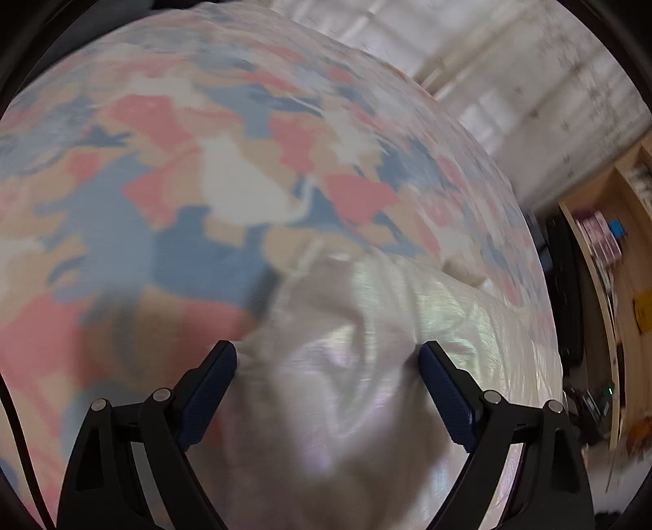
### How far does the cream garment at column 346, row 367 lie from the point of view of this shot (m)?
around 0.117 meters

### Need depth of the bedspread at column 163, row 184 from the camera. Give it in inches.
around 6.4 inches

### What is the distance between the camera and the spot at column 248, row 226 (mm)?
around 189 millimeters

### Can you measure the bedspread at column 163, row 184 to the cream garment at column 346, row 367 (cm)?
around 18.9 centimeters

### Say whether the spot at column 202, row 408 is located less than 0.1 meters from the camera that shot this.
yep

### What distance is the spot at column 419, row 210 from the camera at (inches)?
around 12.7 inches

